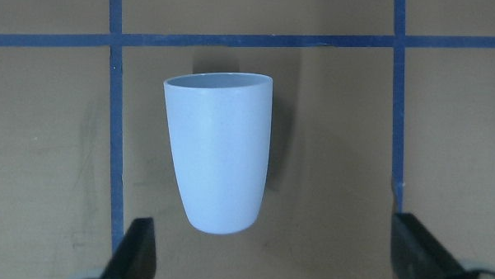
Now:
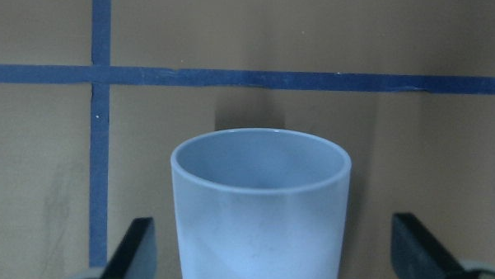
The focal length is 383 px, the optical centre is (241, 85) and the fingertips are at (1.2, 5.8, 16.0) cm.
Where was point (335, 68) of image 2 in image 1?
[271, 32]
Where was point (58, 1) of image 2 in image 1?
out of view
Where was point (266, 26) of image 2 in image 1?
[225, 4]
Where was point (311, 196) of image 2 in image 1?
[246, 96]
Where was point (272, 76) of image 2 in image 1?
[229, 38]
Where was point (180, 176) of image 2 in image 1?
[169, 88]
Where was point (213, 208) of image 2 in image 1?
[189, 103]
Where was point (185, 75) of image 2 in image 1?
[172, 39]
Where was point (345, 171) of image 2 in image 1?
[269, 83]
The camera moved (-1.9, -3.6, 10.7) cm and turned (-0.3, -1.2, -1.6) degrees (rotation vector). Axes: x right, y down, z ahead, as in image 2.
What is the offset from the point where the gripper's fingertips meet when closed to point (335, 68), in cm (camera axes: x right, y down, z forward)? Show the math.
Match in image 1: (271, 32)
Lens distortion: small
Corrected for the turn = (271, 32) rotated by (0.3, 1.2, 1.6) degrees = (281, 31)
Shift in x = 281 - 335 = -54 px
Pixels from centre = 281 - 241 = 40 px
Depth = (focal length * move right - pixels from centre * move ahead) / shift = (383 * (-1.9) - 40 * 10.7) / (-54) = (-727.7 - 428) / (-54) = -1155.7 / (-54) = 21.4 cm
Right of the camera = (x - centre x) * depth / focal length = (335 - 241) * 21.4 / 383 = 5.3 cm
Down from the camera = (y - centre y) * depth / focal length = (68 - 85) * 21.4 / 383 = -0.9 cm
Offset = (right, down, depth) - fingertips = (5.3, -0.9, 21.4) - (1.2, 5.8, 16.0) = (4.1, -6.7, 5.4) cm
Between the fingers? no
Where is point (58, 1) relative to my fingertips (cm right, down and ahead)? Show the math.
Match in image 1: out of view, so can't triangulate
Estimated depth ≈ 20.2 cm
Right of the camera = (x - centre x) * depth / focal length = (58 - 241) * 20.2 / 383 = -9.7 cm
Down from the camera = (y - centre y) * depth / focal length = (1 - 85) * 20.2 / 383 = -4.4 cm
Offset = (right, down, depth) - fingertips = (-9.7, -4.4, 20.2) - (1.2, 5.8, 16.0) = (-10.9, -10.2, 4.2) cm
Between the fingers? no
